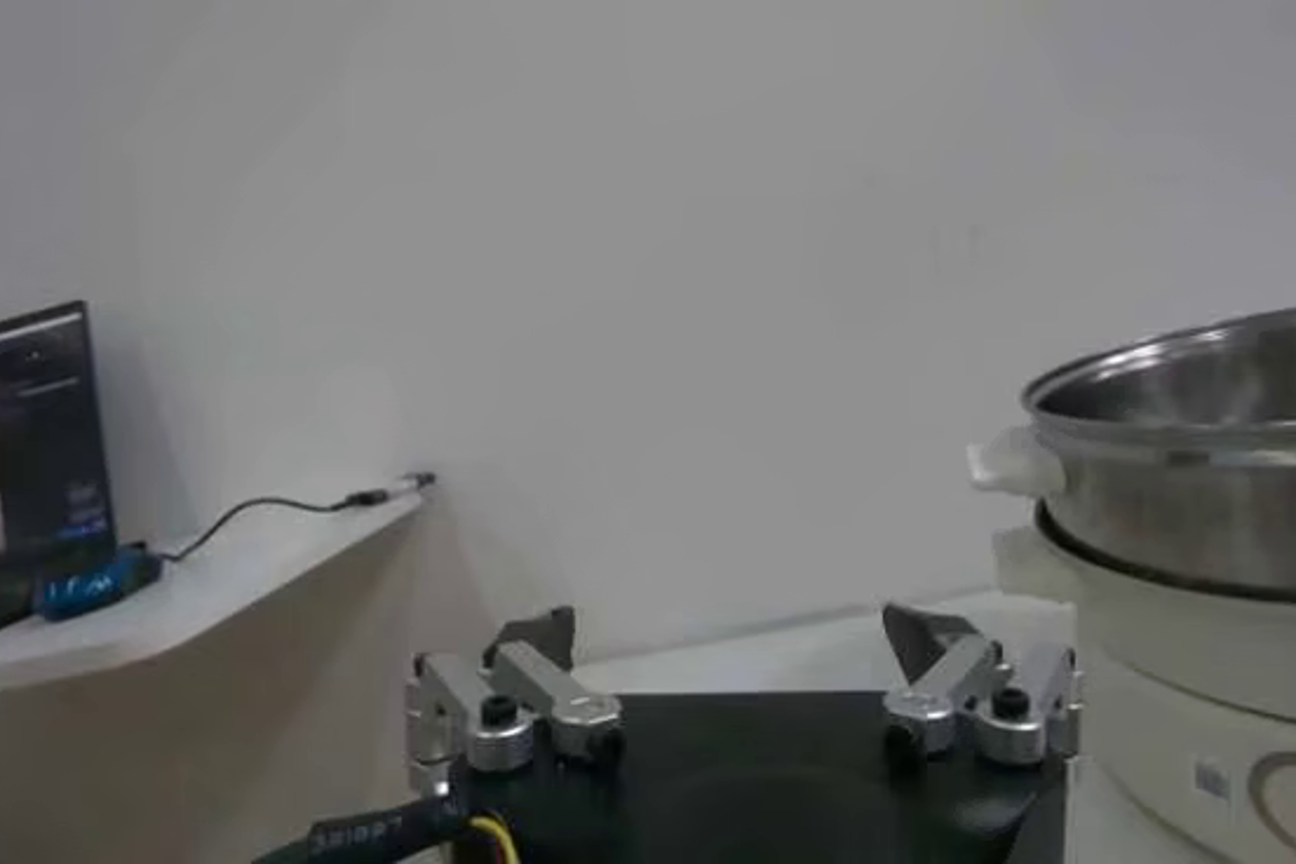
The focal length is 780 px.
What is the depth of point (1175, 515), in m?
0.329
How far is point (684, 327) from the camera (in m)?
0.721
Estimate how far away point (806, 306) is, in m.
0.703
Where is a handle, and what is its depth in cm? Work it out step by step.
Pixel: (1015, 466)
Opposite edges: (968, 462), (1060, 462)
Apparent size = 1060 - 968 = 92 px
True size: about 4.8 cm
Depth = focal length * true size / apparent size = 780 * 4.8 / 92 = 40.7 cm
